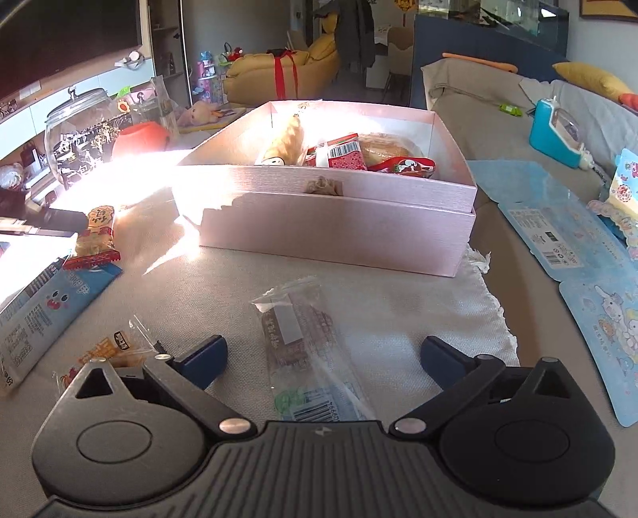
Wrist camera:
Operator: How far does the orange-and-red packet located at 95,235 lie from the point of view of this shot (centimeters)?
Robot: 19.2 cm.
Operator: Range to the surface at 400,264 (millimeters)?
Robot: 189 mm.
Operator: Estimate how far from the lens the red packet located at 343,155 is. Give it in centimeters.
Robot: 24.9 cm.
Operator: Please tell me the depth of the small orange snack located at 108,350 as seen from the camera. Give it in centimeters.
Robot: 12.7 cm.
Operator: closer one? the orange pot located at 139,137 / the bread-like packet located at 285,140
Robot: The bread-like packet.
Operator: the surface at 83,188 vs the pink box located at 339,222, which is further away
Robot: The surface at 83,188.
